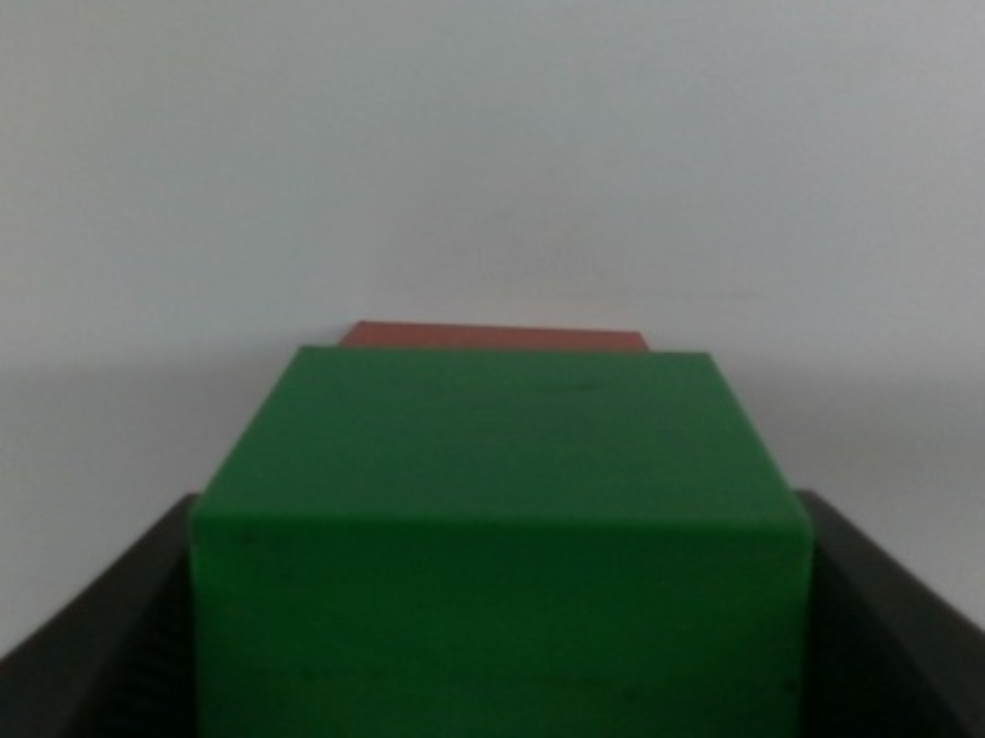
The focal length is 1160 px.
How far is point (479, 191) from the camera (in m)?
0.193
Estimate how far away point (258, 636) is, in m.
0.097
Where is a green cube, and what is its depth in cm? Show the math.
Position in the image: (502, 528)
Endpoints: (194, 542), (808, 542)
Apparent size = 808 - 194 = 614 px
Real size ≈ 5.2 cm
Distance from the camera = focal length · real size / apparent size = 1160 · 5.2 / 614 = 9.8 cm
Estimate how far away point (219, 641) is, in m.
0.097
